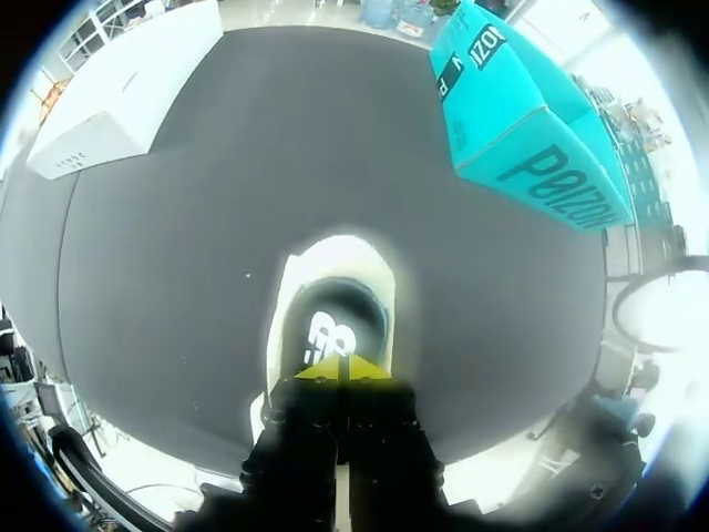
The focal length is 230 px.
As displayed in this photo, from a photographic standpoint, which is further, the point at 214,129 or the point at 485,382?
the point at 485,382

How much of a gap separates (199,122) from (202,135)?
26 millimetres

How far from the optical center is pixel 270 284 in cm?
21.0

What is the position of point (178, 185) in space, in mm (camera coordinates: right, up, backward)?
(-187, 92, -198)

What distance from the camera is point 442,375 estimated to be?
9.12 inches

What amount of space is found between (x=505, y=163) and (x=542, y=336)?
10.78 inches

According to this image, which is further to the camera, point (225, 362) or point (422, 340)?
point (422, 340)

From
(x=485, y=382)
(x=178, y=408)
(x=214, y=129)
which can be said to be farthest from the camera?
(x=485, y=382)

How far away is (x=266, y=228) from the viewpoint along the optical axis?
0.697 ft

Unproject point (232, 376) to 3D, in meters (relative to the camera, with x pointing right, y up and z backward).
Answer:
(-0.115, -0.108, -0.196)

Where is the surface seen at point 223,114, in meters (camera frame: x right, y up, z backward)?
(-0.152, 0.189, -0.211)

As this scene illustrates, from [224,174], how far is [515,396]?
0.495 m

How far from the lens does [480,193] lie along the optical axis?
0.257 metres

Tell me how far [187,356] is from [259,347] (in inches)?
3.35

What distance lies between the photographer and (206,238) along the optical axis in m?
0.202

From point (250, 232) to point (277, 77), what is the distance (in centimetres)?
22.3

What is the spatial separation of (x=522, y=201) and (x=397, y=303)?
0.832 ft

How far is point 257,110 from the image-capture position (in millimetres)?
218

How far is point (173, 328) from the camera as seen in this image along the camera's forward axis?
0.189 metres

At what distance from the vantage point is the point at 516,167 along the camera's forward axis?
0.198m

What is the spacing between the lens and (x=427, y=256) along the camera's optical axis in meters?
0.237

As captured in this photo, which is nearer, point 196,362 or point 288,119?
point 196,362

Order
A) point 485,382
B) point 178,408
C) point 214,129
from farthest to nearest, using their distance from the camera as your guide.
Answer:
point 485,382
point 214,129
point 178,408
